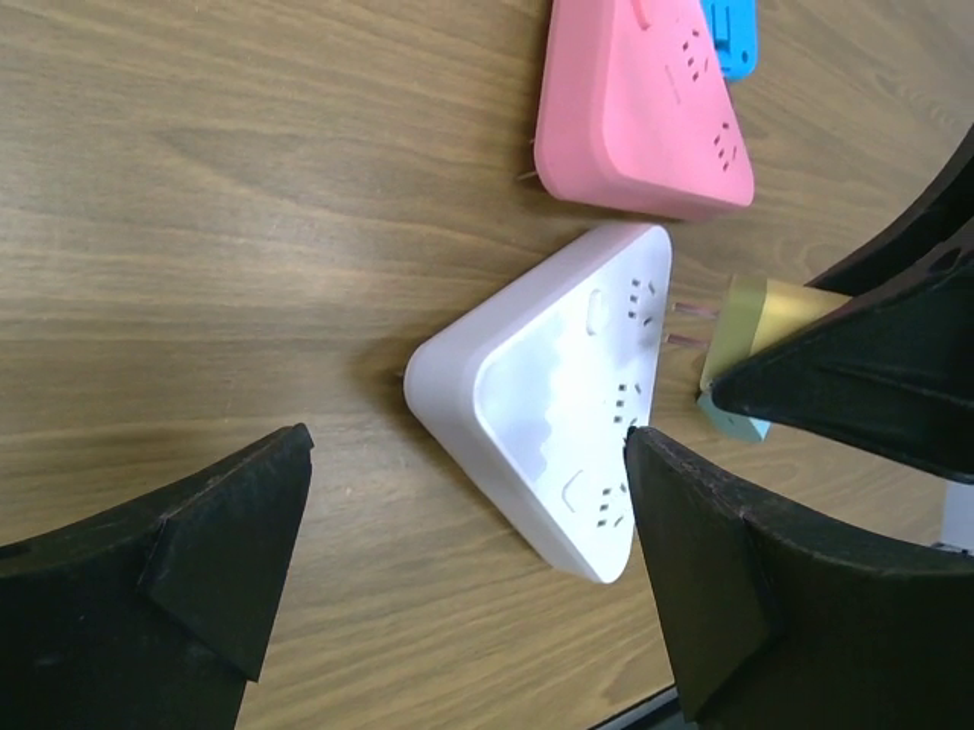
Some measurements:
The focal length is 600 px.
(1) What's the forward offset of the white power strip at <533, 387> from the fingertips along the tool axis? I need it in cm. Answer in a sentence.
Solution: To be level with the white power strip at <533, 387>, the gripper must still advance 3.5 cm.
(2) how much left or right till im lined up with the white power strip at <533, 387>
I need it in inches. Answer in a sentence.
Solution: The lateral offset of the white power strip at <533, 387> from the gripper fingertips is 0.8 in right.
